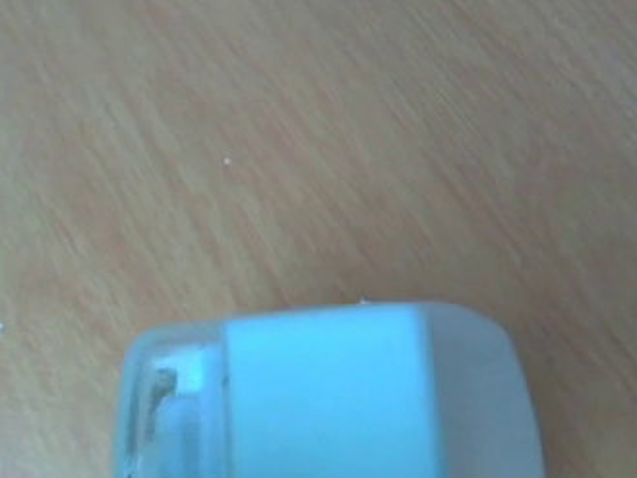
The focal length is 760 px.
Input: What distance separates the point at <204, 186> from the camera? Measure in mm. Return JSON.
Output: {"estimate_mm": 308}
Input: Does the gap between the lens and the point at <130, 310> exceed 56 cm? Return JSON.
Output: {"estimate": false}
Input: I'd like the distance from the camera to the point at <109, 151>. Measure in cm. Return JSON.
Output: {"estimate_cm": 31.5}
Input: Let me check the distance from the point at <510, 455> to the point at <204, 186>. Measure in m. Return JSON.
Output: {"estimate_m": 0.152}
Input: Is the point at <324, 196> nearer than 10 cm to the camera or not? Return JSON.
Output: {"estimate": false}
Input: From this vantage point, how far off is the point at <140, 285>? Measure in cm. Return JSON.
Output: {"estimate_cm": 29.9}
